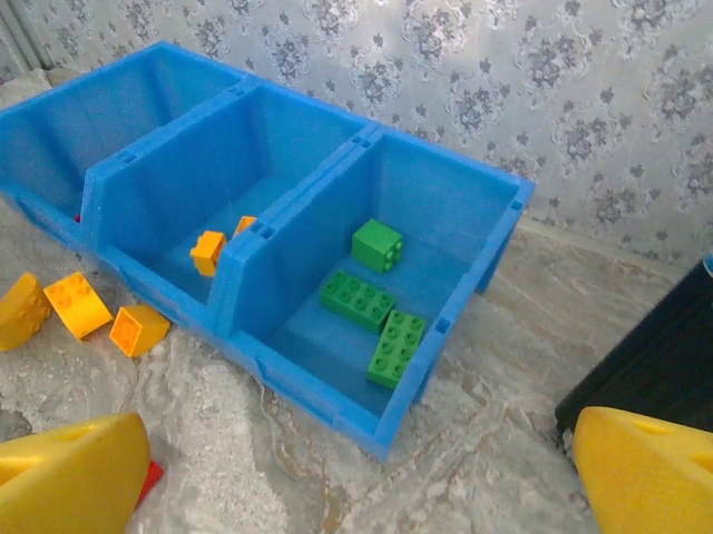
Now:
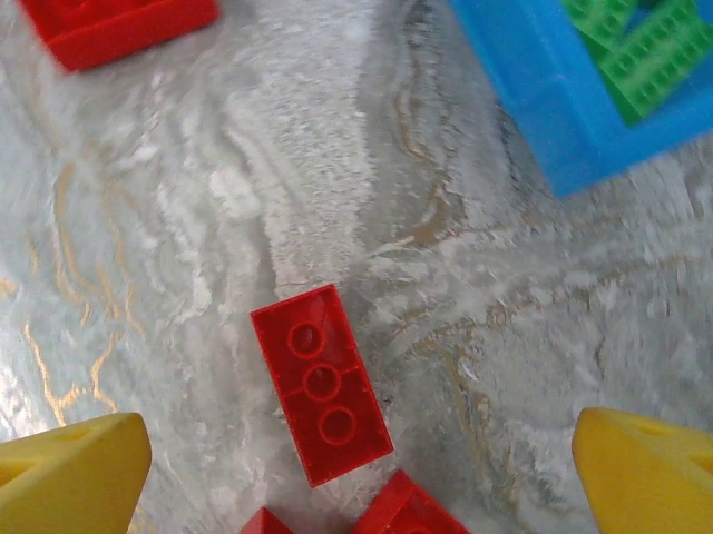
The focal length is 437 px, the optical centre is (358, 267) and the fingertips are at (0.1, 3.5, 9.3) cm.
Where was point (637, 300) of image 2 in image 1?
[478, 480]
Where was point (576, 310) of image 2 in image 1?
[445, 511]
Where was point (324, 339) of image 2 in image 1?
out of view
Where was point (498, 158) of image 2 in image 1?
[350, 448]
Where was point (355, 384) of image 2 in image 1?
out of view
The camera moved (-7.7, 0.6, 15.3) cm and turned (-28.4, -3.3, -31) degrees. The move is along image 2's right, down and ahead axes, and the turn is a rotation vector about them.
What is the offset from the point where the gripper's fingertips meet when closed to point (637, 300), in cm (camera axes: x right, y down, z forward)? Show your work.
Same point in image 1: (478, 480)
Lens distortion: small
With the camera's turn undone = (478, 480) rotated by (28.4, 3.3, 31) degrees = (429, 292)
Shift in x = 429 - 637 = -208 px
Pixels from centre = 429 - 358 = 71 px
Depth = (focal length * move right - pixels from centre * move ahead) / shift = (437 * (-7.7) - 71 * 15.3) / (-208) = (-3364.9 - 1086.3) / (-208) = -4451.2 / (-208) = 21.4 cm
Right of the camera ~ 13.9 cm
Down from the camera ~ 1.7 cm
Offset = (right, down, depth) - fingertips = (13.9, 1.7, 21.4) - (0.1, 3.5, 9.3) = (13.8, -1.8, 12.1) cm
Between the fingers? no
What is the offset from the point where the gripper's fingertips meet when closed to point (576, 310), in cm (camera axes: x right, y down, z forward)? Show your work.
Same point in image 1: (445, 511)
Lens distortion: small
With the camera's turn undone = (445, 511) rotated by (28.4, 3.3, 31) degrees = (390, 297)
Shift in x = 390 - 576 = -186 px
Pixels from centre = 390 - 358 = 32 px
Depth = (focal length * move right - pixels from centre * move ahead) / shift = (437 * (-7.7) - 32 * 15.3) / (-186) = (-3364.9 - 489.6) / (-186) = -3854.5 / (-186) = 20.7 cm
Right of the camera = (x - centre x) * depth / focal length = (576 - 358) * 20.7 / 437 = 10.3 cm
Down from the camera = (y - centre y) * depth / focal length = (310 - 267) * 20.7 / 437 = 2.0 cm
Offset = (right, down, depth) - fingertips = (10.3, 2.0, 20.7) - (0.1, 3.5, 9.3) = (10.2, -1.5, 11.4) cm
Between the fingers? no
